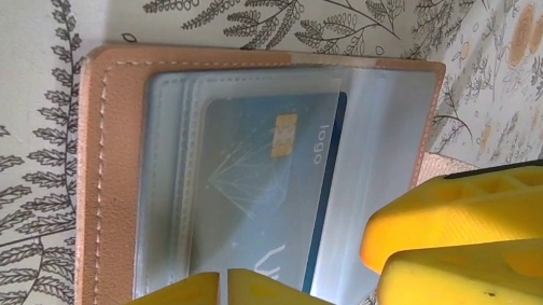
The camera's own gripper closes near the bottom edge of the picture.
(1) How far must you still advance to be level with the card holder at x=123, y=139?
Solution: 0.6cm
(2) If I wanted my jaws lined up with the card holder at x=123, y=139, how far would I slide sideways?
Solution: left: 2.0cm
(3) Which direction along the image's vertical axis must the gripper shift to point at the card holder at x=123, y=139?
Solution: up
